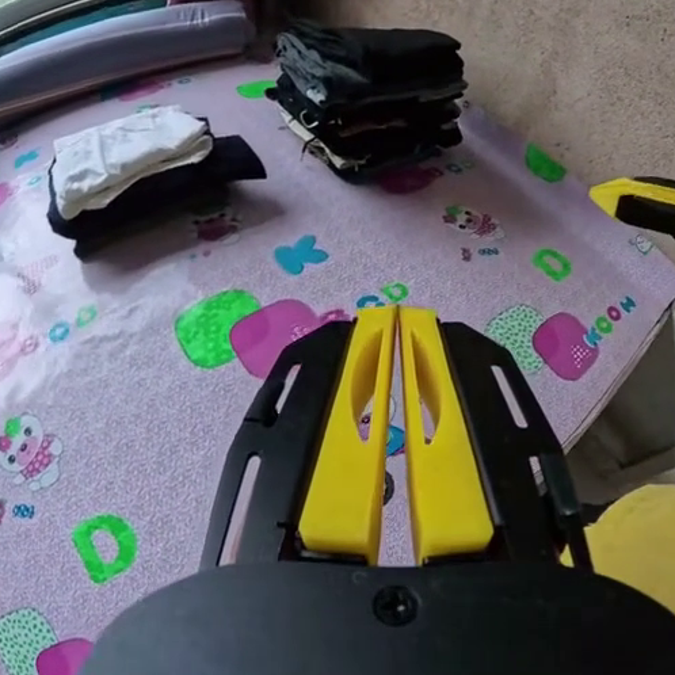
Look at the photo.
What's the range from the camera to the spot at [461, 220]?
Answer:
654 millimeters.
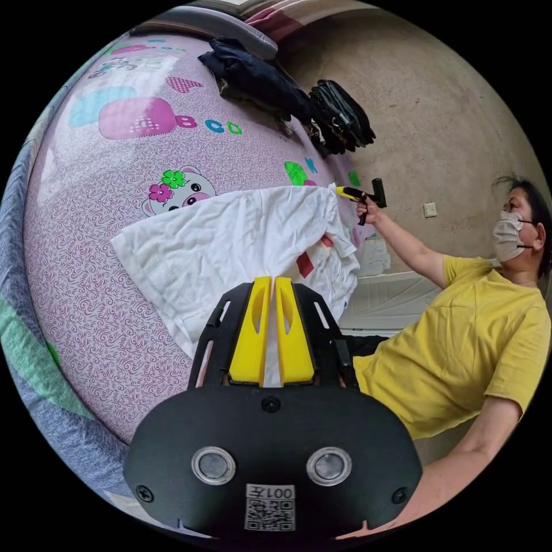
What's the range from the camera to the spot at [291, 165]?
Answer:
421 millimeters.
